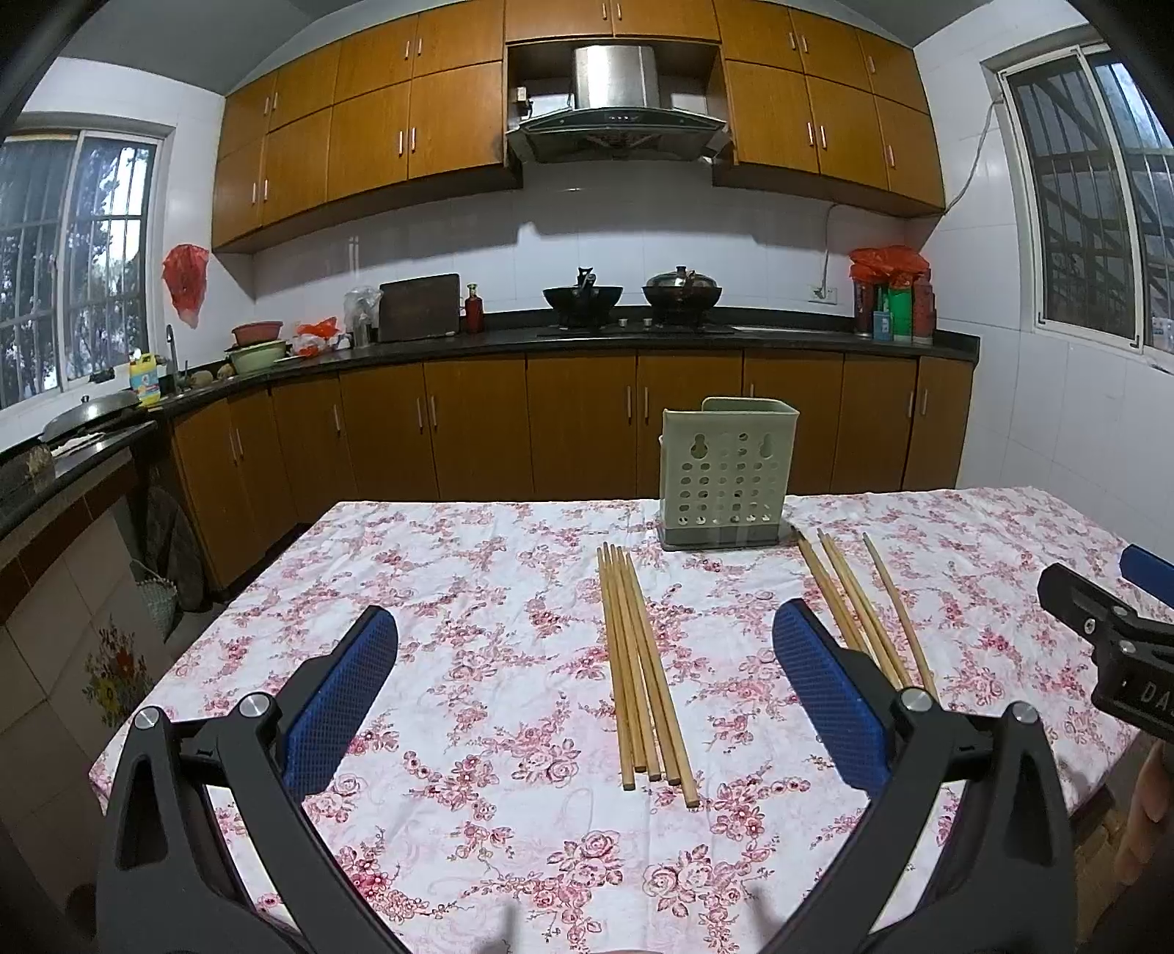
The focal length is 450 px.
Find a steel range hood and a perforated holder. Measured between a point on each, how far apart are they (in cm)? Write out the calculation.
Steel range hood: pixel (617, 117), depth ~ 130.2 cm
Perforated holder: pixel (727, 452), depth ~ 41.7 cm
Difference across the image ~ 132.0 cm
Depth difference = 130.2 - 41.7 = 88.5 cm
Straight-line distance = sqrt(difference across the image**2 + depth difference**2) = sqrt(132.0**2 + 88.5**2) = 158.9 cm
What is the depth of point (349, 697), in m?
0.084
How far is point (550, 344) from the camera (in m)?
1.506
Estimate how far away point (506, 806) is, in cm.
19.7
